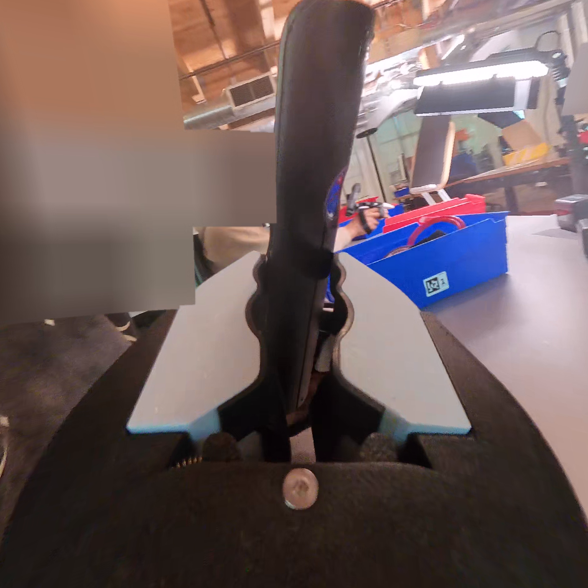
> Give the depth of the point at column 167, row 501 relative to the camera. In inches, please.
Looks like 2.0 inches.
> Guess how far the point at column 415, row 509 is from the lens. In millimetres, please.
I'd estimate 49 millimetres.
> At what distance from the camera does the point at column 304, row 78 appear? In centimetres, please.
That's 8.7 centimetres.
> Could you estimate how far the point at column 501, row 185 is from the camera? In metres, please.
Around 2.644 metres.
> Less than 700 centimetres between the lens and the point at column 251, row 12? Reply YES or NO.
YES
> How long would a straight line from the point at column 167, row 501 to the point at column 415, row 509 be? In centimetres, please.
Straight line: 3.8 centimetres.
